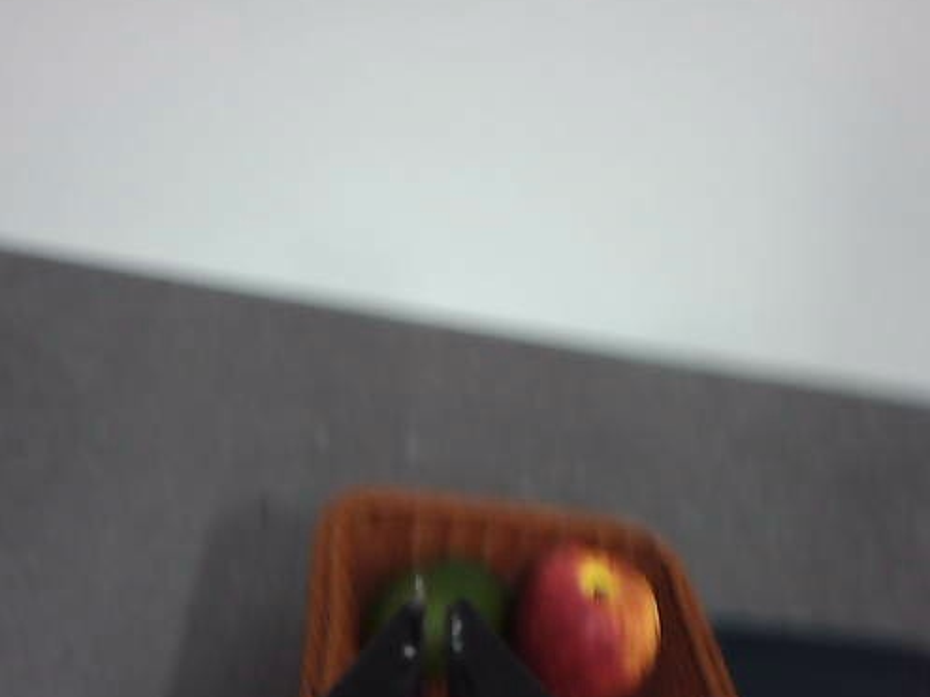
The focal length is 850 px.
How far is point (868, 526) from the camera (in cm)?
65.0
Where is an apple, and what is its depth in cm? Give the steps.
Location: (590, 607)
Opposite edges: (519, 607), (656, 653)
Size in the image = √((656 - 519)² + (653 - 607)²) = 145 px
Physical size ≈ 6.8 cm
Depth = focal length · physical size / size in the image = 850 · 6.8 / 145 = 39.9 cm
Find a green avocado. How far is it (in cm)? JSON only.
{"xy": [447, 583], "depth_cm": 41.3}
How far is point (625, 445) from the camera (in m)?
0.67
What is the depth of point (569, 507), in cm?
58.9
